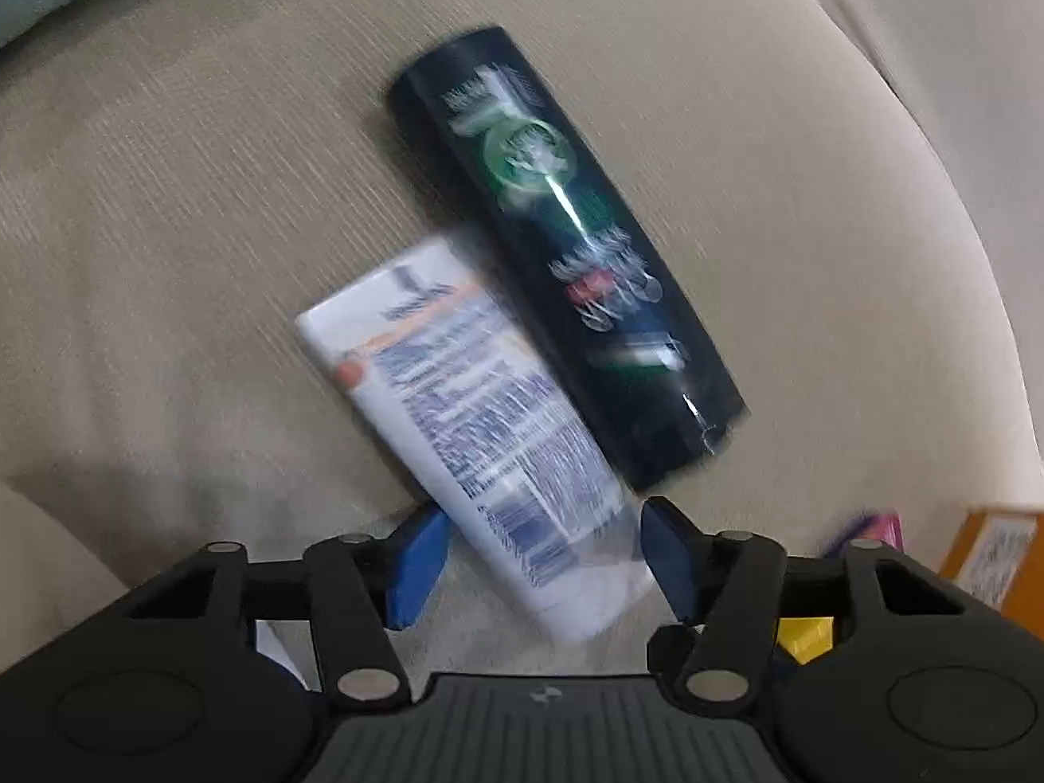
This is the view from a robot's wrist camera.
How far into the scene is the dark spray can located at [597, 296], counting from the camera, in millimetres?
around 138mm
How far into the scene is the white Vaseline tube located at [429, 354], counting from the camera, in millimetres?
around 135mm
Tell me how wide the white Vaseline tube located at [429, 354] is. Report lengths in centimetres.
around 4.2cm
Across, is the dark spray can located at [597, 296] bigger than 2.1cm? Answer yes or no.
yes
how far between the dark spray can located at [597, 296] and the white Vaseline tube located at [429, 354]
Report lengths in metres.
around 0.042m
